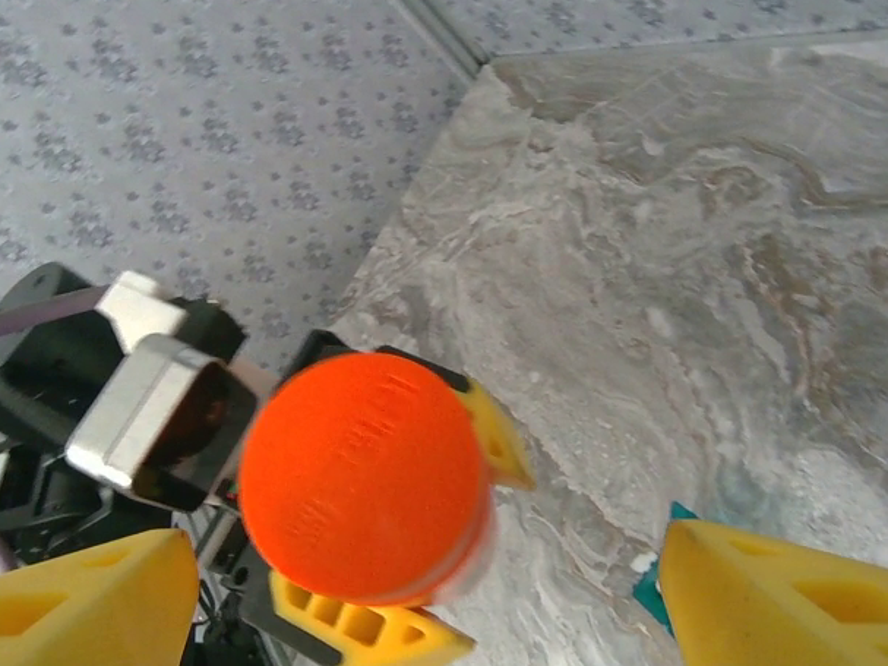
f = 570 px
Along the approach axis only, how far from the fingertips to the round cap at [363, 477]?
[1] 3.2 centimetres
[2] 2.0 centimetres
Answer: 2
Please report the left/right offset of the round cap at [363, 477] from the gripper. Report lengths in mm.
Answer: Left: 12 millimetres.
